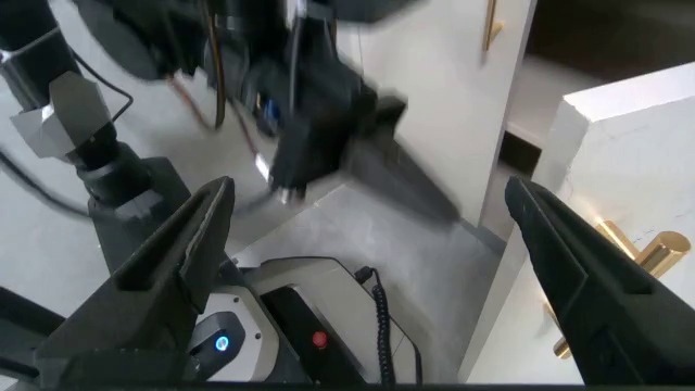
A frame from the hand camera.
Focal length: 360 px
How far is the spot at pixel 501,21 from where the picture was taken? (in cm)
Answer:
Estimated at 50.7 centimetres.
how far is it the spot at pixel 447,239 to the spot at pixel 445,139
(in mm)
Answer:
My estimate is 296 millimetres.
